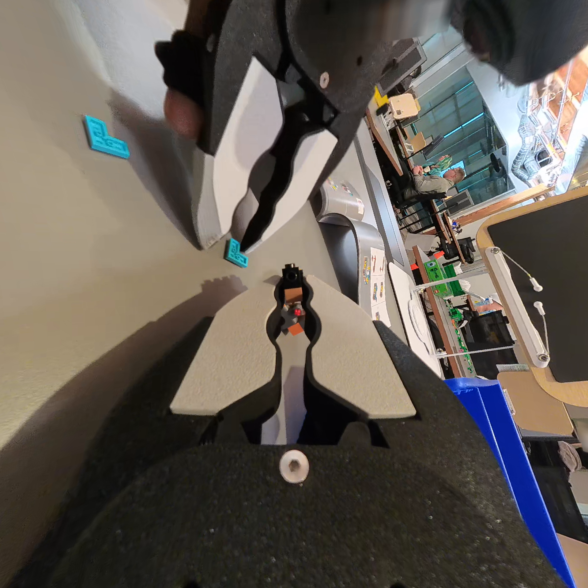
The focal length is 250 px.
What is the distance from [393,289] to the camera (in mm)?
452

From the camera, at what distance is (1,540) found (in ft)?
0.230

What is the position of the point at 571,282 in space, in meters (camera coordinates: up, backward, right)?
(0.018, -0.402, 0.452)

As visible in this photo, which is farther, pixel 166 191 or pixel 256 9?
pixel 166 191

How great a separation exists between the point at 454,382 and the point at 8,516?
27.7 cm

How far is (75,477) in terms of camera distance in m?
0.085

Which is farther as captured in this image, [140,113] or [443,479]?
[140,113]

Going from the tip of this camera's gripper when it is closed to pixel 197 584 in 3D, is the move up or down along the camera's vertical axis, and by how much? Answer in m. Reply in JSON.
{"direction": "down", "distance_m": 0.051}

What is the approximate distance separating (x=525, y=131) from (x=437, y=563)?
7539 mm

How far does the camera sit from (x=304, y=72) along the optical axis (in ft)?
0.358

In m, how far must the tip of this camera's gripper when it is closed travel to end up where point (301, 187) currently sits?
0.061

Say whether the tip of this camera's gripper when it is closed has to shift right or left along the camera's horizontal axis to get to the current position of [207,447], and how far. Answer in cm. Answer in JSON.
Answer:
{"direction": "left", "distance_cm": 1.8}

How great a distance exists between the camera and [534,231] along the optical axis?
439mm

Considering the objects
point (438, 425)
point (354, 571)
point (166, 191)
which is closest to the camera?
point (354, 571)

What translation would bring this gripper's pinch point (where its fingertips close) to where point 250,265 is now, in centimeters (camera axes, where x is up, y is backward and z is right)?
(1.3, -3.9, -3.2)

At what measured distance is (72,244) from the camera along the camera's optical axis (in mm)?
105

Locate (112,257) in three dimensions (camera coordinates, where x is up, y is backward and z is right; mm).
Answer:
(17, -115, -84)

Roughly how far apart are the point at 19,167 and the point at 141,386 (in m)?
0.106

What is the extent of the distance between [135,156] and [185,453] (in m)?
0.157

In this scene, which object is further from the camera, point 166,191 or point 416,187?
point 416,187

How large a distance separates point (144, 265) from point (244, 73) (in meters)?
0.096

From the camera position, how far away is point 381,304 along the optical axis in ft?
1.163

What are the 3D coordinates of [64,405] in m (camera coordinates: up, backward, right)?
(-0.040, -0.088, -0.082)

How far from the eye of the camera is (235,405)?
6.5 cm

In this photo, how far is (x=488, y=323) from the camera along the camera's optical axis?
304.6cm

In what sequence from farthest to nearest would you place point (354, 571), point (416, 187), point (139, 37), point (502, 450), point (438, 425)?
1. point (416, 187)
2. point (502, 450)
3. point (139, 37)
4. point (438, 425)
5. point (354, 571)

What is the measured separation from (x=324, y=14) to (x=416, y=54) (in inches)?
86.35
